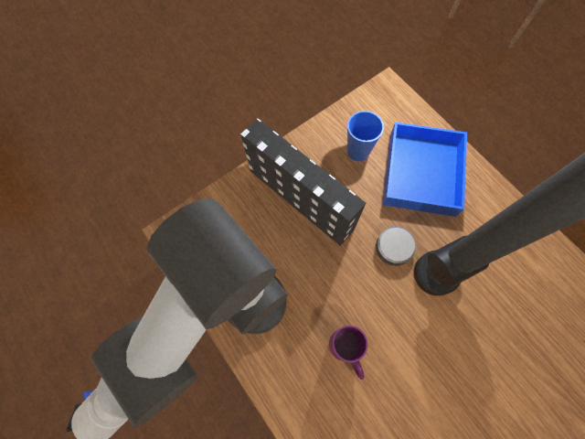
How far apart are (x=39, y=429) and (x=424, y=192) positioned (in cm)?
175.8

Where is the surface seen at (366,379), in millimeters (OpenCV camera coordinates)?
(152, 330, 784)

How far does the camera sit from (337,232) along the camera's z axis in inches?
32.16

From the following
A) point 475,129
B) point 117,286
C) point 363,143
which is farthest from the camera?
point 475,129

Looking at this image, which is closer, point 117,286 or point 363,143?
point 363,143

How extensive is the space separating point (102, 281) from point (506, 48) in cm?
246.8

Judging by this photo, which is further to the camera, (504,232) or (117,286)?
(117,286)

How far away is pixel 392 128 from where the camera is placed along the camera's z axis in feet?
3.14

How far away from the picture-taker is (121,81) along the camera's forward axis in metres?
2.12

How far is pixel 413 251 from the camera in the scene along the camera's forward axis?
83.6 centimetres

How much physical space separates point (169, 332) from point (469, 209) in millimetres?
740

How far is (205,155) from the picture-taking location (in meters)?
1.96

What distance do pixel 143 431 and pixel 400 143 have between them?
1.49m

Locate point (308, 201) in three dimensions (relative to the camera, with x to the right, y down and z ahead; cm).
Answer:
(3.4, -3.8, 79.9)

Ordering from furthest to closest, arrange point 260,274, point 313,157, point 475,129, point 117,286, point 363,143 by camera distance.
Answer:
point 475,129
point 117,286
point 313,157
point 363,143
point 260,274

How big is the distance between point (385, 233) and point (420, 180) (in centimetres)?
18.1

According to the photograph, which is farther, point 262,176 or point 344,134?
point 344,134

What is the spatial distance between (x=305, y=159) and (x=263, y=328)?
1.177ft

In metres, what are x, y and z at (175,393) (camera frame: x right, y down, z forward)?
(-0.168, 0.249, 0.542)

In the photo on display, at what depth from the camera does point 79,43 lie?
7.288ft

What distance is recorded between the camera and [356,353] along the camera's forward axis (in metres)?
0.80

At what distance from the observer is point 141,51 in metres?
2.19

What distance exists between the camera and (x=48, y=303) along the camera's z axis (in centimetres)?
172.2
